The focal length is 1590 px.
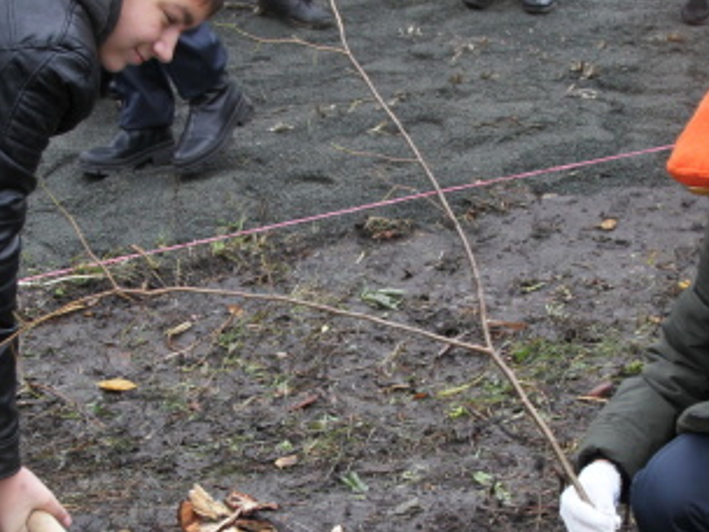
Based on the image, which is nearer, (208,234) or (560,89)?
(208,234)

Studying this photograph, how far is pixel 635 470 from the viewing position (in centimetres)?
271

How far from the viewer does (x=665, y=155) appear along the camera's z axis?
4995 millimetres

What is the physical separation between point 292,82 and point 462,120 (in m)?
0.72

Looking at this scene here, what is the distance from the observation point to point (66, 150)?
5240 mm

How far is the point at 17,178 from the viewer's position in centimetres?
252

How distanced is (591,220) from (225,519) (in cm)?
181

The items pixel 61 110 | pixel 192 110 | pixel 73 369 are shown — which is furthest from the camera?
pixel 192 110

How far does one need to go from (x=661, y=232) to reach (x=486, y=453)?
4.17ft

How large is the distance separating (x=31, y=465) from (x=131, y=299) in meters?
0.81

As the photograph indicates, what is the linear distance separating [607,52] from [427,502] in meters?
3.06

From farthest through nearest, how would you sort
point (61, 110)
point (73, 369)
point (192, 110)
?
point (192, 110)
point (73, 369)
point (61, 110)

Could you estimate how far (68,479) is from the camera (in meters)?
3.43

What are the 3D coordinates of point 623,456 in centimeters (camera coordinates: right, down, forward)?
(45, 32, 269)

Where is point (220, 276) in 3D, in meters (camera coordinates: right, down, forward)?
(-0.37, 0.03, 4.35)

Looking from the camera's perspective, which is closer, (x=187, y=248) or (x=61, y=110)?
(x=61, y=110)

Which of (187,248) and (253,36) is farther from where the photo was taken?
(253,36)

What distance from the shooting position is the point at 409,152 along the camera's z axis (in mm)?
5042

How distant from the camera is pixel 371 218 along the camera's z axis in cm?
459

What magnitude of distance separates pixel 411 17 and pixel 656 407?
3.90 metres

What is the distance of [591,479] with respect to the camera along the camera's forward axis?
8.74 ft

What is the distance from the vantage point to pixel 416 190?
15.9 feet

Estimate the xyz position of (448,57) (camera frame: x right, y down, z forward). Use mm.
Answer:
(353, -781, 5963)
